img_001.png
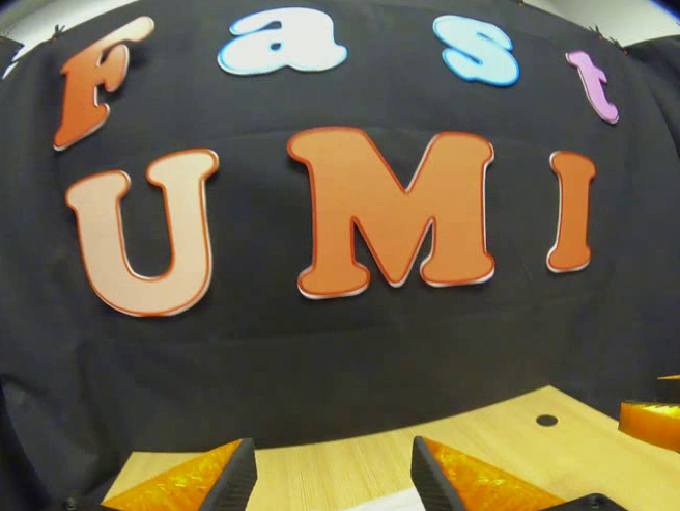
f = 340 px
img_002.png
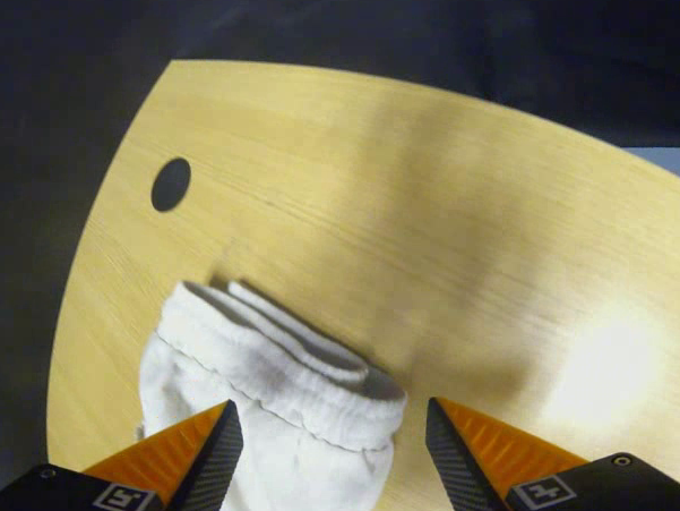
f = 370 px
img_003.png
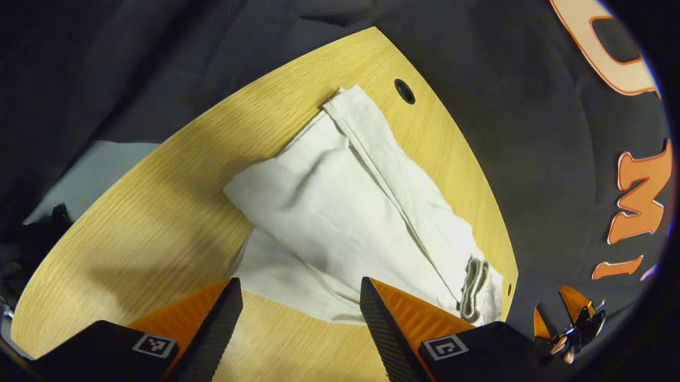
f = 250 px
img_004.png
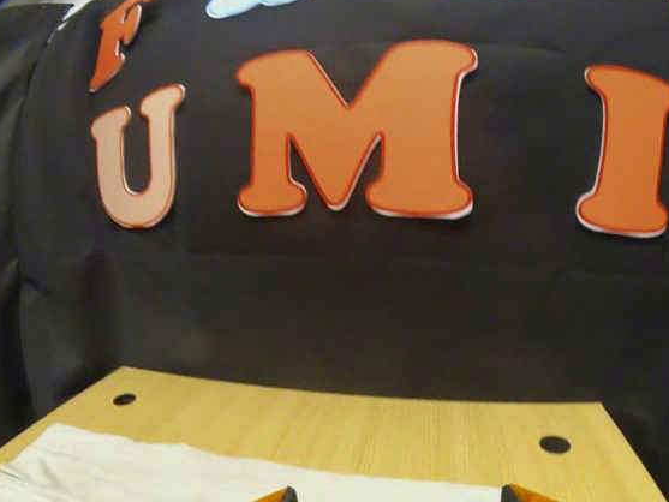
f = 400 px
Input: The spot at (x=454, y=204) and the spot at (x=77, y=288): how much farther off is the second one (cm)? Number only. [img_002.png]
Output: 16.4
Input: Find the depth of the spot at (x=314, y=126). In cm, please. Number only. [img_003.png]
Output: 22.7
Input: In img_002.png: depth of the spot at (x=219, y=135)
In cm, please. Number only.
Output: 30.9
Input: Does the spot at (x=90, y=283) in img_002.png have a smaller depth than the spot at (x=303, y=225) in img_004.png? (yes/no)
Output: yes
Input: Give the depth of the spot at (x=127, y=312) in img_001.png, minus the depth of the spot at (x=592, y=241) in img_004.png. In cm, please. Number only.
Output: 11.3
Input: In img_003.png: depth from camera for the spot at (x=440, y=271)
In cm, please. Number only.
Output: 32.8
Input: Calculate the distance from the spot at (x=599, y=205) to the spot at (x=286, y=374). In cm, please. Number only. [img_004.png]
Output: 49.0
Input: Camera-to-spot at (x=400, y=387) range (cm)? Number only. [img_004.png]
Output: 50.2
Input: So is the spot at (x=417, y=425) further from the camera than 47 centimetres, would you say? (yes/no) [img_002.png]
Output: no
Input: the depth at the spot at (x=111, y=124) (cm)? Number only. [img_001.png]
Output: 45.1
